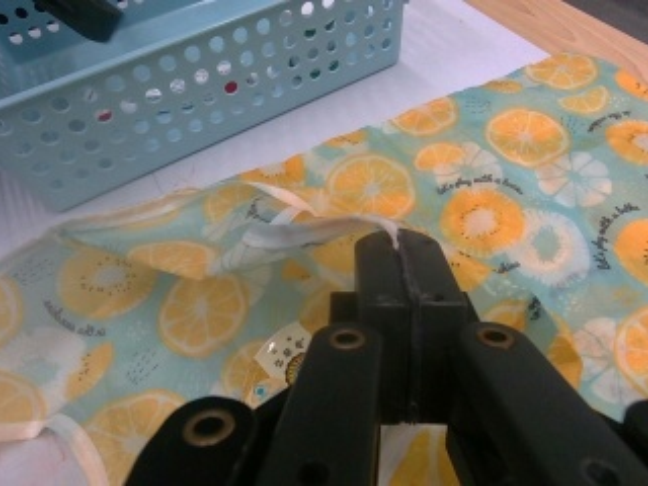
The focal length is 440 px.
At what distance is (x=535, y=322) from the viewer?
0.20m

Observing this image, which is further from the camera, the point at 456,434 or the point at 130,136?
the point at 130,136

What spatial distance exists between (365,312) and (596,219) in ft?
0.69

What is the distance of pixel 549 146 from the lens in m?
0.27

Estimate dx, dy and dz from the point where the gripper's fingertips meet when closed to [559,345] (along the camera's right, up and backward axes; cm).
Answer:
(9.2, -3.8, -8.2)

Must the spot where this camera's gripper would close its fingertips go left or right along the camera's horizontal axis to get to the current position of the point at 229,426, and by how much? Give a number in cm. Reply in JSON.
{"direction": "left", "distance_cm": 2.9}

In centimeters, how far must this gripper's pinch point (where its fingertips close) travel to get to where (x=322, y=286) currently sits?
11.5

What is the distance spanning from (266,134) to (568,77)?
215 millimetres

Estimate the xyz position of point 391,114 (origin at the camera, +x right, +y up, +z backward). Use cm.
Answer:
(4.8, 9.0, -30.5)

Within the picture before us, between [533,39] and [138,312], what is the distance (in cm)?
37.5

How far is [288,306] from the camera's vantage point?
22.9 cm

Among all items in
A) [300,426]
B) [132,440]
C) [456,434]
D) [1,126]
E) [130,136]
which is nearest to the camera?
[300,426]

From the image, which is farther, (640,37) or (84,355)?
(640,37)

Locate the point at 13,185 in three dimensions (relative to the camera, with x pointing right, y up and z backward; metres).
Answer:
(-0.210, 0.039, -0.311)

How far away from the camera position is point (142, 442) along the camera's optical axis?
0.654 ft

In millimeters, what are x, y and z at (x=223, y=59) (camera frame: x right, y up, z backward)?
(-58, 108, -262)

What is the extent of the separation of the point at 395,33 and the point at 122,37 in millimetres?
247

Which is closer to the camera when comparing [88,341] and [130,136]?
[88,341]

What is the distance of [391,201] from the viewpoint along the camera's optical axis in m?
0.26

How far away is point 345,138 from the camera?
288mm

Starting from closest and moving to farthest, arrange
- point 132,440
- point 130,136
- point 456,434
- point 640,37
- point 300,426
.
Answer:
point 300,426 < point 456,434 < point 132,440 < point 130,136 < point 640,37

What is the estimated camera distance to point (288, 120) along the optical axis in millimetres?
313

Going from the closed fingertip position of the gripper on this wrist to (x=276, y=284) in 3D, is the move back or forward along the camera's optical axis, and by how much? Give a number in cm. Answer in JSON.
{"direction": "forward", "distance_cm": 12.3}

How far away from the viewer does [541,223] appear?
237mm

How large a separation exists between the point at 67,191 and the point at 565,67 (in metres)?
0.34

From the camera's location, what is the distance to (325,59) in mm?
298

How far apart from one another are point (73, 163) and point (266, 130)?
11.9cm
